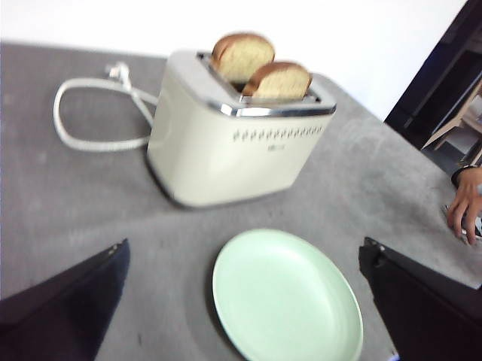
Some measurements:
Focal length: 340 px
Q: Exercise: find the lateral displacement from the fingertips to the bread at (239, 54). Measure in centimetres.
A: left: 0.9 cm
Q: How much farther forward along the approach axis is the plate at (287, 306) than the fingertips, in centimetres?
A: 23.5 cm
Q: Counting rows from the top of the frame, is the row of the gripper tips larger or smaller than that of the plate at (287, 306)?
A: smaller
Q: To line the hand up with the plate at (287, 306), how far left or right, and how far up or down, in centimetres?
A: right: 5.1 cm, then down: 22.8 cm
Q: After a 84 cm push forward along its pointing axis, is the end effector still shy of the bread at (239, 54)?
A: nope
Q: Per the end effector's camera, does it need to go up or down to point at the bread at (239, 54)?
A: up
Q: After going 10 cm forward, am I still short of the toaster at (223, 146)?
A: yep
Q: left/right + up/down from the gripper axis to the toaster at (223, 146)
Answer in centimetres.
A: left: 2.9 cm, then down: 3.7 cm
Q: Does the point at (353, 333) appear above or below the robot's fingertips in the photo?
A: below
